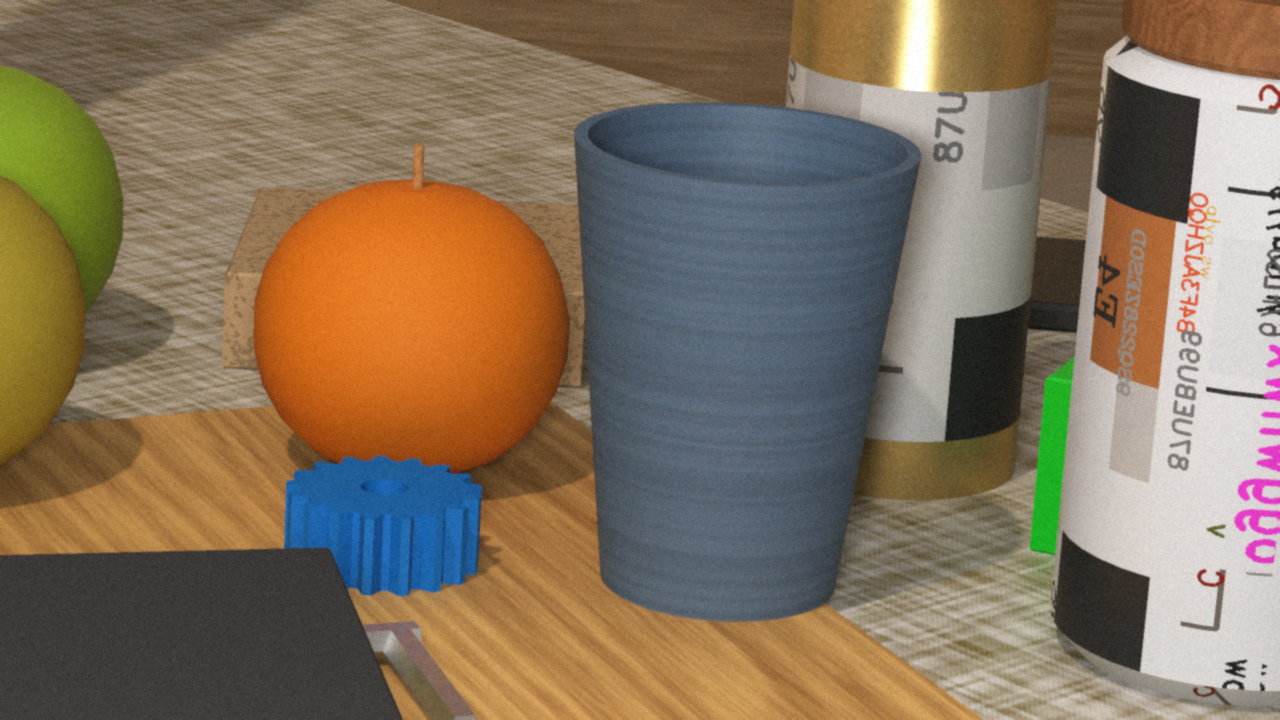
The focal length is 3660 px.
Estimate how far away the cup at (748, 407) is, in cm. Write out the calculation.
Actual size ≈ 11.9 cm
Edges: (748, 104), (748, 621)
Size in pixels = 621 - 104 = 517 px
Distance = focal length · actual size / size in pixels = 3660 · 11.9 / 517 = 84.2 cm
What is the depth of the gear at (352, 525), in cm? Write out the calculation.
Actual size ≈ 4.3 cm
Edges: (285, 523), (479, 529)
Size in pixels = √((479 - 285)² + (529 - 523)²) = 194 px
Distance = focal length · actual size / size in pixels = 3660 · 4.3 / 194 = 81.1 cm
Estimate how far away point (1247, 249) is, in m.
0.741
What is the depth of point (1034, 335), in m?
1.036
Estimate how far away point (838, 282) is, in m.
0.773
